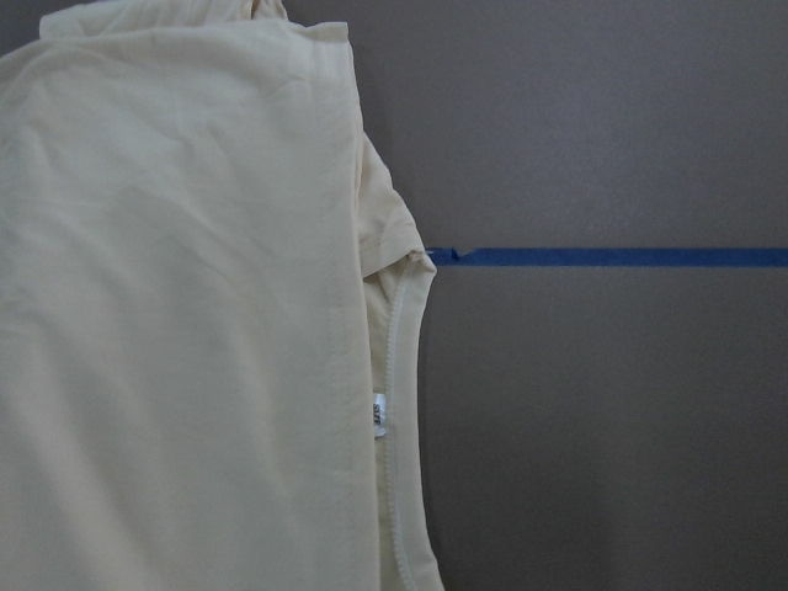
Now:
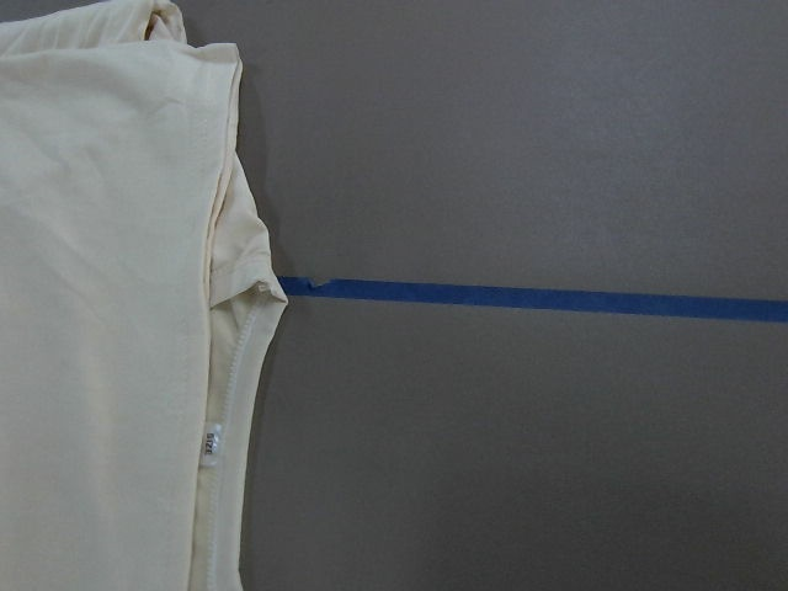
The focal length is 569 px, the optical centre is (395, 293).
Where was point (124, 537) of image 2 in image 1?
[300, 511]
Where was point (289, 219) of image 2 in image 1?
[427, 193]
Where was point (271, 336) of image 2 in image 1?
[426, 307]
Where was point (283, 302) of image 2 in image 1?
[432, 272]
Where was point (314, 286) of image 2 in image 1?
[460, 255]
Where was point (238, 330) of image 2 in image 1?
[388, 301]
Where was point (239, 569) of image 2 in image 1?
[428, 536]
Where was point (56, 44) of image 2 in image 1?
[154, 25]
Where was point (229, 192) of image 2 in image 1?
[364, 167]
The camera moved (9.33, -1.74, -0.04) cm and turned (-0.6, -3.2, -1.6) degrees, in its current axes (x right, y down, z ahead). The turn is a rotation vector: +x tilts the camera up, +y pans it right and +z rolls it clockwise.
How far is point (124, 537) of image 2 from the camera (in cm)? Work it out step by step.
In image 1: (300, 511)
Lens distortion: small
Without the rotation = (300, 511) rotated by (0.6, 3.2, 1.6) degrees = (327, 500)
Disparity in x = 327 − 124 = 203 px
Pixels from centre = 327 − 395 = -68 px
Depth = (focal length × move right − pixels from centre × move ahead) / disparity = (569 × 9.33 − (-68) × (-0.04)) / 203 = (5308.77 − 2.72) / 203 = 5306.05 / 203 = 26.1 cm
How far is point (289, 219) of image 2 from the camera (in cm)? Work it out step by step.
In image 1: (427, 193)
Lens distortion: small
Without the rotation = (427, 193) rotated by (0.6, 3.2, 1.6) degrees = (462, 188)
Disparity in x = 462 − 289 = 173 px
Pixels from centre = 462 − 395 = 67 px
Depth = (focal length × move right − pixels from centre × move ahead) / disparity = (569 × 9.33 − 67 × (-0.04)) / 173 = (5308.77 − (-2.68)) / 173 = 5311.45 / 173 = 30.7 cm
